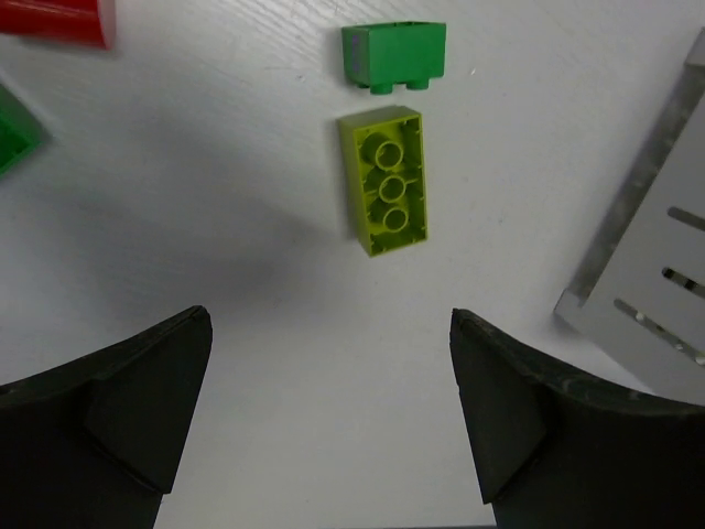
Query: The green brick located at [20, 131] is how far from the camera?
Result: 0.144 metres.
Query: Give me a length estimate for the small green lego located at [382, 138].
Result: 0.065 metres.
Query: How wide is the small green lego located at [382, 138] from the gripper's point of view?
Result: 0.035 metres.
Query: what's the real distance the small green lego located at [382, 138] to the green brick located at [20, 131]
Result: 0.134 metres.
